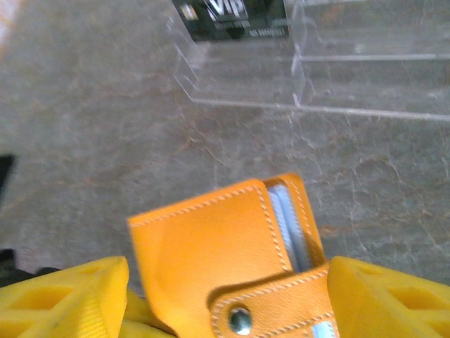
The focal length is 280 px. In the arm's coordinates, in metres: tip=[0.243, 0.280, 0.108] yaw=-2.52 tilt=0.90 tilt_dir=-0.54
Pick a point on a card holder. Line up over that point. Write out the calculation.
Card holder: at (238, 237)
Where the gripper would land: (242, 269)
Offset right in the image ≈ 0.000 m
Offset up in the image ≈ 0.011 m
Image right, in the arm's axes = (cos(yaw), sin(yaw)) = (cos(-2.52), sin(-2.52)) = (-0.813, -0.582)
Image up, in the arm's axes = (-sin(yaw), cos(yaw)) = (0.582, -0.813)
Move = offset right · image right + offset up · image up = 0.000 · (-0.813, -0.582) + 0.011 · (0.582, -0.813) = (0.006, -0.009) m
Target = tip + move = (0.243, 0.280) + (0.006, -0.009) = (0.249, 0.271) m
Distance to move = √(0.006² + (-0.009)²) = 0.011 m
Lined up to begin with (within 0.02 m)? 0.011 < 0.02, so yes
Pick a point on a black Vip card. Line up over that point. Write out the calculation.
Black Vip card: at (211, 20)
Where the gripper would land: (242, 269)
Offset right in the image ≈ -0.036 m
Offset up in the image ≈ 0.175 m
Image right, in the arm's axes = (cos(yaw), sin(yaw)) = (cos(-2.52), sin(-2.52)) = (-0.813, -0.582)
Image up, in the arm's axes = (-sin(yaw), cos(yaw)) = (0.582, -0.813)
Move = offset right · image right + offset up · image up = -0.036 · (-0.813, -0.582) + 0.175 · (0.582, -0.813) = (0.131, -0.121) m
Target = tip + move = (0.243, 0.280) + (0.131, -0.121) = (0.374, 0.159) m
Distance to move = √(0.131² + (-0.121)²) = 0.178 m
Lined up to begin with (within 0.02 m)? 0.178 ≥ 0.02, so no
